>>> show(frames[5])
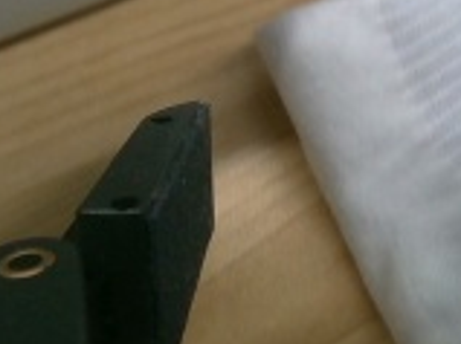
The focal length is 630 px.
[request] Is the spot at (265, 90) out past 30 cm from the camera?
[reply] no
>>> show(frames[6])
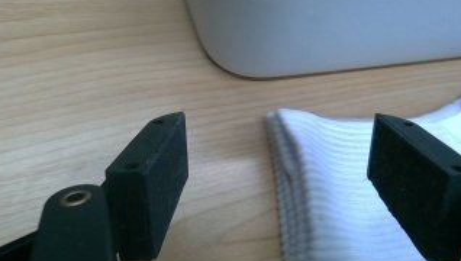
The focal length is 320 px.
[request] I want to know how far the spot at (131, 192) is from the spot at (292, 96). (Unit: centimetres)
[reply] 17.2 cm
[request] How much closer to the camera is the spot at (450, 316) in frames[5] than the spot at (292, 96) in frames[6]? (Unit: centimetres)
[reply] 7.3 cm
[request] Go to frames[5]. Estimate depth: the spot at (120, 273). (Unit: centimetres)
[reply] 7.7 cm
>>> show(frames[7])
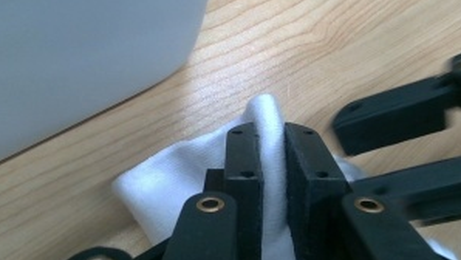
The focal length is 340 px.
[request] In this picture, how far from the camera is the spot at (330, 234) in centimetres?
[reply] 8.0 cm
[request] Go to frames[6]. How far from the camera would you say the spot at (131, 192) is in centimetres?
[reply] 7.1 cm
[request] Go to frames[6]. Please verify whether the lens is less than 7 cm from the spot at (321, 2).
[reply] no
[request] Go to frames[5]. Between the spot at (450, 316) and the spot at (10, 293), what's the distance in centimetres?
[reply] 11.7 cm
